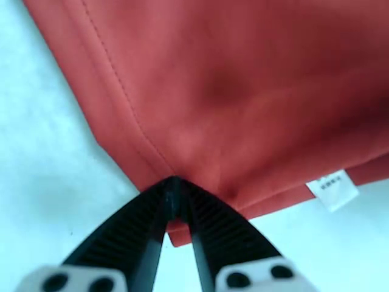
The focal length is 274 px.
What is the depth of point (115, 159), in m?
0.124
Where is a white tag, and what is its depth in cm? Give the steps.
Position in the image: (334, 189)
Endpoints: (319, 199), (349, 177)
Size in pixels = sqrt((349 - 319)**2 + (199 - 177)**2) = 37 px
Actual size ~ 1.6 cm
Distance from the camera = focal length * actual size / size in pixels = 274 * 1.6 / 37 = 11.8 cm
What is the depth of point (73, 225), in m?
0.135
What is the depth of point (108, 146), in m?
0.122
